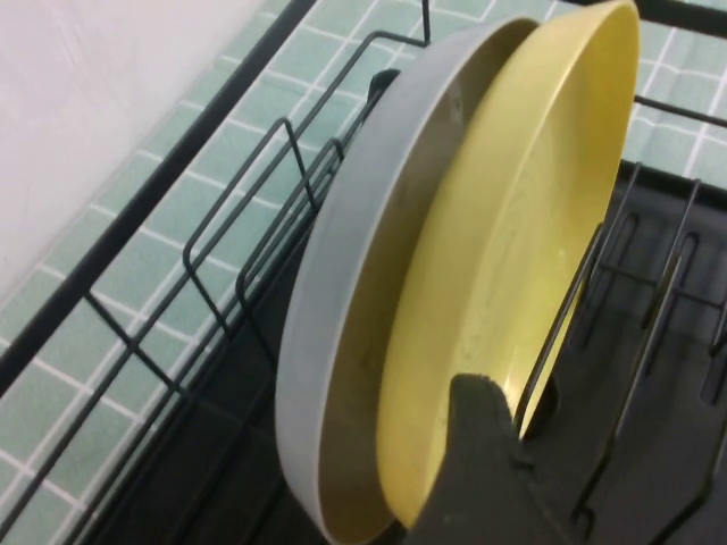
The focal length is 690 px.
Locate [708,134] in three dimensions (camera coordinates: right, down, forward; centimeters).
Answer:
(19.6, -8.2, 38.7)

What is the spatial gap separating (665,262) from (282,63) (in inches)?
11.92

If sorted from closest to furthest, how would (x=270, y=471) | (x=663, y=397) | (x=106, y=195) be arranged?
(x=270, y=471) < (x=663, y=397) < (x=106, y=195)

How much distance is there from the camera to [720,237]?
0.353 metres

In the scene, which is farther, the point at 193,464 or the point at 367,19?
the point at 367,19

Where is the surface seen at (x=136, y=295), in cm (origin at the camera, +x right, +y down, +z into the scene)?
(-13.2, 0.9, 41.7)

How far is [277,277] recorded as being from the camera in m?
0.394

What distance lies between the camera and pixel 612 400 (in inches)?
12.69

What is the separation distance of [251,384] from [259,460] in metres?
0.278

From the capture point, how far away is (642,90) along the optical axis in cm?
41.8

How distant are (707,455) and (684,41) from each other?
0.877 ft

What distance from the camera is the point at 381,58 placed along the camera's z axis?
1.599ft

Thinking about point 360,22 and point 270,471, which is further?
point 360,22

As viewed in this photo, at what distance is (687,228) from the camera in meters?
0.360

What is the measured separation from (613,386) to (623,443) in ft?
0.088

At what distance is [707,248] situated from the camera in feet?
1.154

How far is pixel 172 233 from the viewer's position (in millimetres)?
441

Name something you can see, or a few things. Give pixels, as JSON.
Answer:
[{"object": "grey plate", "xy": [342, 307]}]
